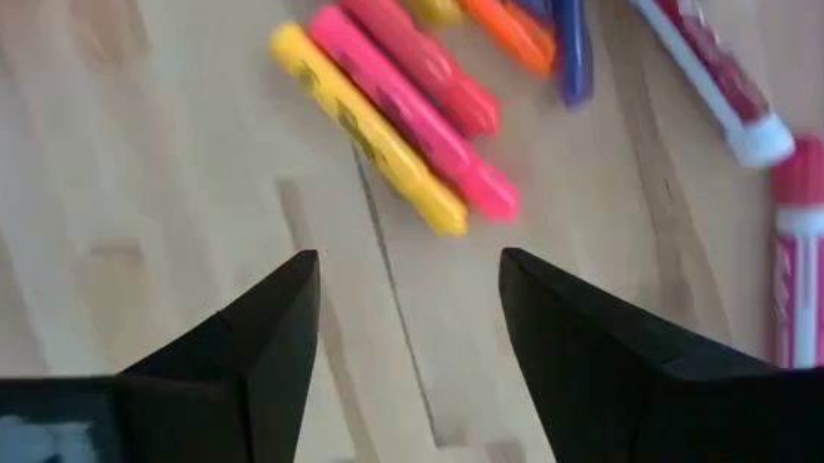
> The yellow marker near (297, 54) and the red marker near (759, 138): which one is closer to the gripper's fingertips? Format: JSON
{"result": "yellow marker"}
> Euclidean distance to the gripper's fingertips: which is larger, that of the pink dry-erase marker near (486, 187) or that of the orange marker near (521, 34)? Name the object. Format: JSON
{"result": "orange marker"}
